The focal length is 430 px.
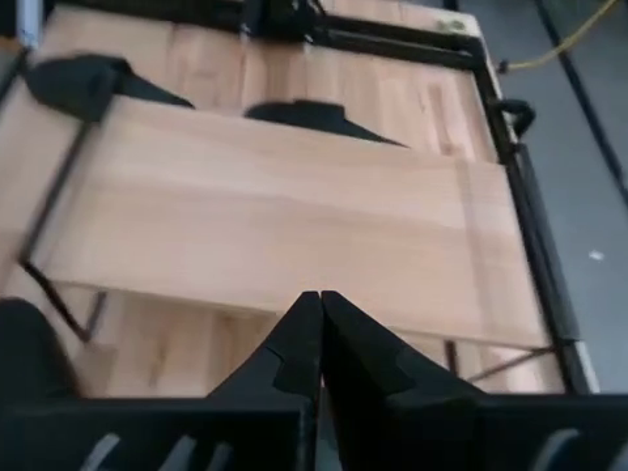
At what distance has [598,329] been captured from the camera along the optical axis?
163.4cm

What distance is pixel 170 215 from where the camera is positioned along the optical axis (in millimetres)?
337

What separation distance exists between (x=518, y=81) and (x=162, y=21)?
85.05 inches

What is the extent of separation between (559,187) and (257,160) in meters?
1.966

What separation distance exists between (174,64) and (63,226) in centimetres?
41.9

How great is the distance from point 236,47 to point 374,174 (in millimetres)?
418

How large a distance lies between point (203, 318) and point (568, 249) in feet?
5.830

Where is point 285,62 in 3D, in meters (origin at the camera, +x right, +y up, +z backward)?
(-0.047, 0.285, -0.694)

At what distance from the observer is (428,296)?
0.354 m

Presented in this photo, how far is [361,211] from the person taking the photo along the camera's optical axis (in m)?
0.386

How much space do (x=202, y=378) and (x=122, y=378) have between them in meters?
0.078

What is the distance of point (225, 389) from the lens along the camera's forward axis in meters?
0.060

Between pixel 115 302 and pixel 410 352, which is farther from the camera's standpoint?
pixel 115 302

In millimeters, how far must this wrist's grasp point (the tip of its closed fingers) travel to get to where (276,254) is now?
237

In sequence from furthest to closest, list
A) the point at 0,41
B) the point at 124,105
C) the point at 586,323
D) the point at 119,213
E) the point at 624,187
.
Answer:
the point at 624,187 > the point at 586,323 > the point at 0,41 > the point at 124,105 > the point at 119,213

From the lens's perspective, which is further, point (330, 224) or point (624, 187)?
point (624, 187)

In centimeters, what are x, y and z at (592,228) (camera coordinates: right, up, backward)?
(118.4, 3.1, -188.6)

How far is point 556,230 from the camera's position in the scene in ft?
6.038

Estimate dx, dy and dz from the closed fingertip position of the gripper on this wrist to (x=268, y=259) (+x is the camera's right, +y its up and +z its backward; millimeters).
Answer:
(-39, -1, -231)

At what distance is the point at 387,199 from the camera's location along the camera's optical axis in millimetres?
398

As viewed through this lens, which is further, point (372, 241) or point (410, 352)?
point (372, 241)

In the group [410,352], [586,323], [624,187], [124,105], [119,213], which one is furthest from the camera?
[624,187]

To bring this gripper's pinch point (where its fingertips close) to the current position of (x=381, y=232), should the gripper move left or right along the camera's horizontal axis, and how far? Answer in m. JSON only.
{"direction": "right", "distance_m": 0.056}

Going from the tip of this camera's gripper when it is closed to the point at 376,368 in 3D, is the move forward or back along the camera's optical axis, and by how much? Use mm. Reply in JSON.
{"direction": "back", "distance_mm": 43}

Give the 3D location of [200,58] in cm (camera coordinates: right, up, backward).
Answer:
(-18.0, 28.2, -66.0)

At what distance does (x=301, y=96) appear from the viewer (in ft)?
2.166

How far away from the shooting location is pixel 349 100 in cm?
67.9
